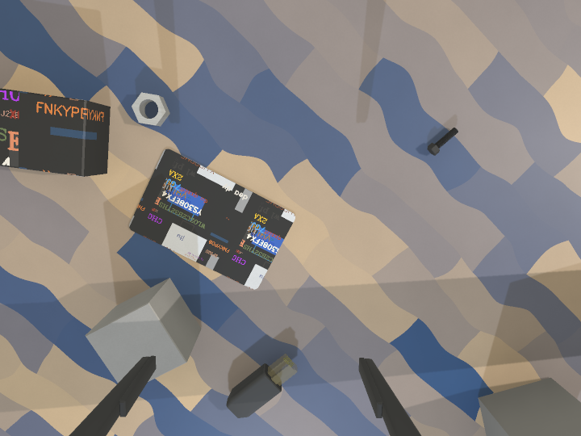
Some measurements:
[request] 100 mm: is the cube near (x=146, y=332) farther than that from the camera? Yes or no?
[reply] Yes.
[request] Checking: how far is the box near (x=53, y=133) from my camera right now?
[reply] 183 mm.
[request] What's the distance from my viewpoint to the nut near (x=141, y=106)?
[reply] 203 mm.
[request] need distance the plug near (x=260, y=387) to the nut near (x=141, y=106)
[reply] 179 mm.
